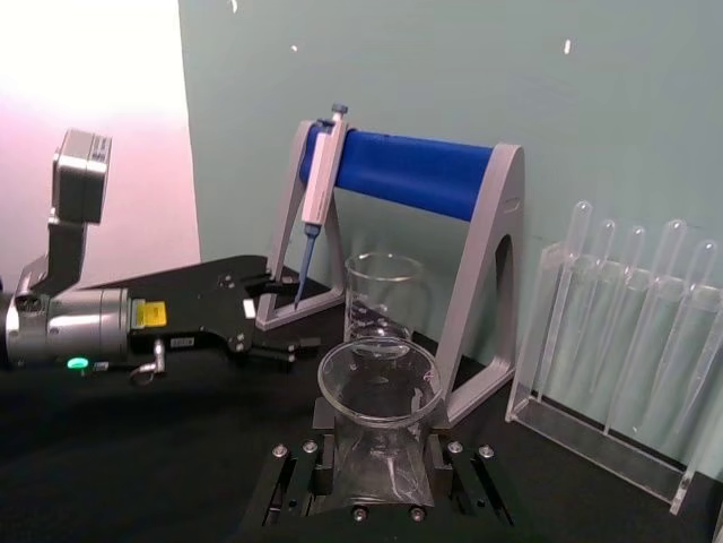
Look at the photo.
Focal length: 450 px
What distance is the surface at (478, 131) from the camera at in centimetres?
Answer: The camera is 49.3 centimeters from the surface at (478, 131).
What distance is the pipette at (321, 182) from the camera at in centimetres?
Answer: The camera is 50.6 centimeters from the pipette at (321, 182).
What distance is the surface at (168, 120) from the camera at in centimetres?
Answer: The camera is 94.6 centimeters from the surface at (168, 120).
What distance is the surface at (301, 148) from the camera at in centimetres?
Answer: The camera is 54.5 centimeters from the surface at (301, 148).
